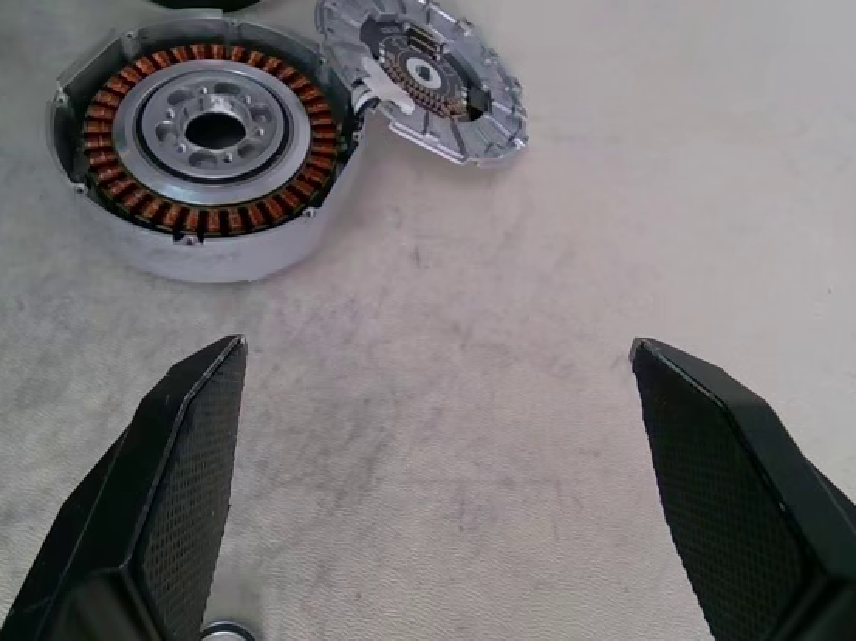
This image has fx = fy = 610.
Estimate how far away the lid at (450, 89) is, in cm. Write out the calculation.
True size ≈ 9.1 cm
Opposite edges: (318, 6), (527, 138)
Size in the image = √((527 − 318)² + (138 − 6)²) = 247 px
Distance from the camera = focal length × true size / size in the image = 610 × 9.1 / 247 = 22.5 cm
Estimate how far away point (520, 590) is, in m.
0.155
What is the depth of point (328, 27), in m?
0.205
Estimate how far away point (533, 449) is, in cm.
17.5
